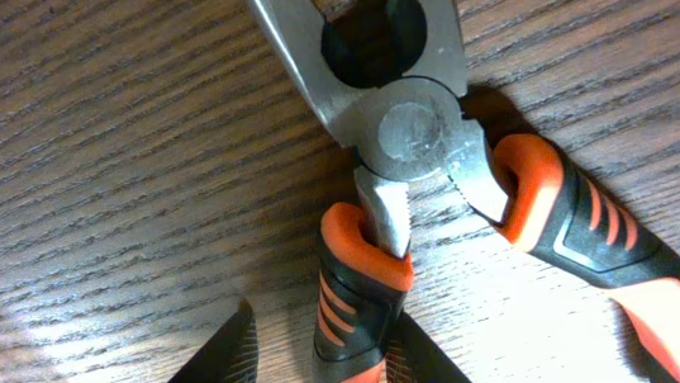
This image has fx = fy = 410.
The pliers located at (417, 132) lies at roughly 6 centimetres from the camera.
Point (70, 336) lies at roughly 9 centimetres from the camera.
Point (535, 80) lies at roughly 7 centimetres from the camera.
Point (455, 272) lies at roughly 9 centimetres from the camera.
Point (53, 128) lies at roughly 7 centimetres from the camera.
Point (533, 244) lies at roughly 7 centimetres from the camera.
